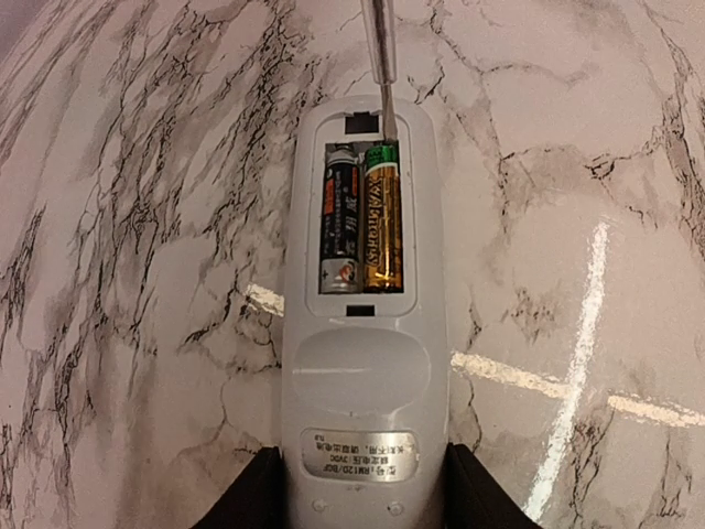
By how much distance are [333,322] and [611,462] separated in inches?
3.78

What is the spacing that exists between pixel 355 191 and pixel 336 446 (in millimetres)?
66

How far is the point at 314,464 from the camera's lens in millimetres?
80

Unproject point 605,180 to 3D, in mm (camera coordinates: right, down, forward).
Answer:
(86, -32, 108)

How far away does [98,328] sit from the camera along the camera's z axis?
0.415 ft

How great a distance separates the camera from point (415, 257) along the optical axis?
9.5 cm

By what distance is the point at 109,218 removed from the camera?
0.456 ft

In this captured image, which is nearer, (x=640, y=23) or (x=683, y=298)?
(x=683, y=298)

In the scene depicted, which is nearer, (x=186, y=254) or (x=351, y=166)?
(x=351, y=166)

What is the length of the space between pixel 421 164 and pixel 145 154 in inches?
4.85

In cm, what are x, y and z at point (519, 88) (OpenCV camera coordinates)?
(6.1, -7.0, 12.1)

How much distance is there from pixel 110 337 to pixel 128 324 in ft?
0.038

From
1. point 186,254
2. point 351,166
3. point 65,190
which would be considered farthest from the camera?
point 65,190

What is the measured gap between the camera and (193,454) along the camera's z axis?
0.108m

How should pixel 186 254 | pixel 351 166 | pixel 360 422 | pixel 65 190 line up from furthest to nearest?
pixel 65 190, pixel 186 254, pixel 351 166, pixel 360 422

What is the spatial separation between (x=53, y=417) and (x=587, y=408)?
21.1cm

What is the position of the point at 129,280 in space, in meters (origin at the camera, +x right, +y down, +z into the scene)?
(-0.091, 0.003, 0.129)

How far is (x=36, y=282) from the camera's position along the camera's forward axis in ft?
0.462

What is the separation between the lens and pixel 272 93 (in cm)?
13.9

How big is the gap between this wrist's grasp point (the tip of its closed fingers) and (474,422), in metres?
0.034

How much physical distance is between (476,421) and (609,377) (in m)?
0.044

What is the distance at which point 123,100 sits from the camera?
0.160 meters

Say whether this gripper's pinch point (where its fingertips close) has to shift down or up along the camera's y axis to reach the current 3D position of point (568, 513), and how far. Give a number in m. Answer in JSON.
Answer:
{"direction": "down", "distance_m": 0.020}

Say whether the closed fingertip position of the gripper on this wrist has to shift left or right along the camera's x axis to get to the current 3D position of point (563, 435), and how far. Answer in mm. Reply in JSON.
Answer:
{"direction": "right", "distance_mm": 59}

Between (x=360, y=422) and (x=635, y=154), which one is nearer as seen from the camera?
(x=360, y=422)

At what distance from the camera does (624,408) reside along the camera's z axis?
3.52 inches

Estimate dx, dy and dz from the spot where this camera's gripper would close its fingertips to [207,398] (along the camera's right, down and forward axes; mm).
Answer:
(-51, -11, 19)
